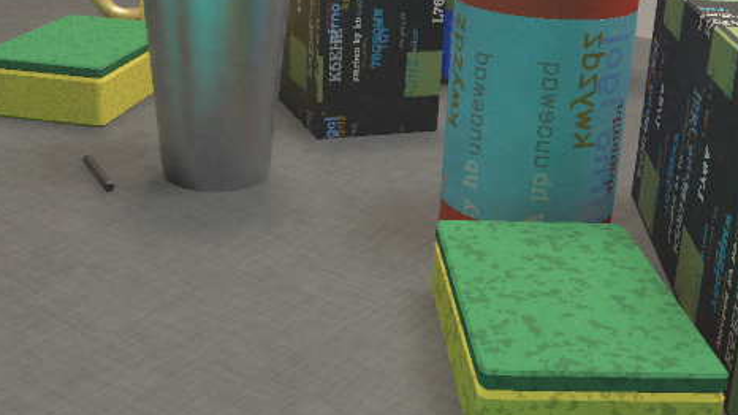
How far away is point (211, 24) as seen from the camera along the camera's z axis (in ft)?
1.385

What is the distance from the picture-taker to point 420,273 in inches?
15.42

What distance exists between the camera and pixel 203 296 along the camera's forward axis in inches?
14.41

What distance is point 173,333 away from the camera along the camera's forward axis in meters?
0.342

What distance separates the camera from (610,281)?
0.329 meters

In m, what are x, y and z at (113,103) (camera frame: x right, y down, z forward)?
(-0.129, -0.052, 0.534)

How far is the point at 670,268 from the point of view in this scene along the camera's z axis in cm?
39.1

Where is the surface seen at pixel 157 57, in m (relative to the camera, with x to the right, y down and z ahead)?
(-0.088, -0.062, 0.439)

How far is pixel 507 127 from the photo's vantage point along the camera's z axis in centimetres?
38.4

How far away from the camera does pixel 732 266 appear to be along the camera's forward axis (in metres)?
0.314

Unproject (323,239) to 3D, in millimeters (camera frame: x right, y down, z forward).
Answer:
(-18, 12, 415)

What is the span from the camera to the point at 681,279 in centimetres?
37.3
